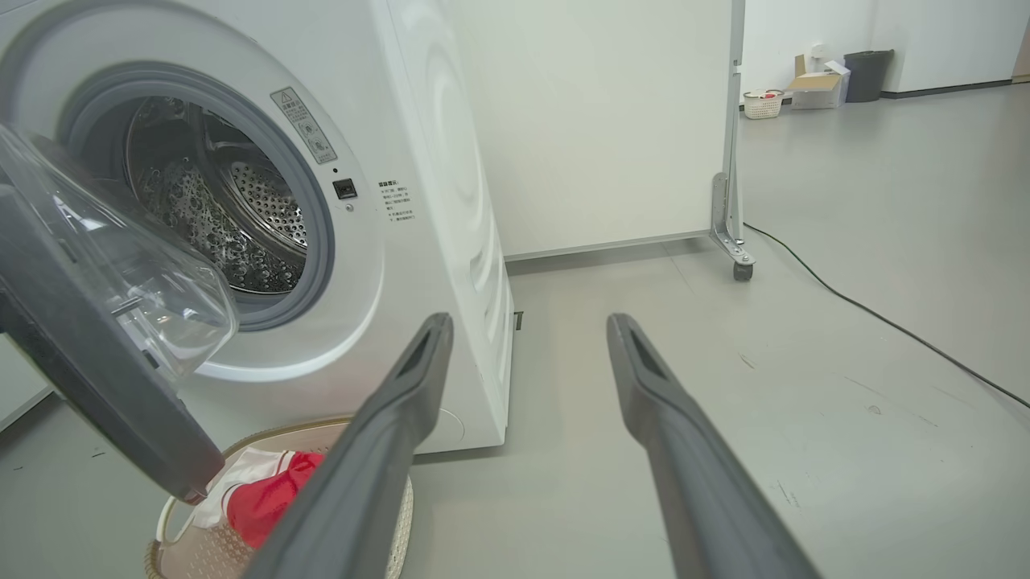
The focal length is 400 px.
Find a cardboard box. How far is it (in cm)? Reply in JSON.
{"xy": [817, 87], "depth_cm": 244.6}
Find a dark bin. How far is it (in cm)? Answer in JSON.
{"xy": [867, 63], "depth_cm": 234.0}
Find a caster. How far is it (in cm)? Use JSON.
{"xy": [742, 270], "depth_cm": 95.9}
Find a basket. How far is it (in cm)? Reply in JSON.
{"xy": [205, 553], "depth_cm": 49.9}
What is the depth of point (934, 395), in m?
0.575
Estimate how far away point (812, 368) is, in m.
0.678
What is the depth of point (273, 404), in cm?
60.3
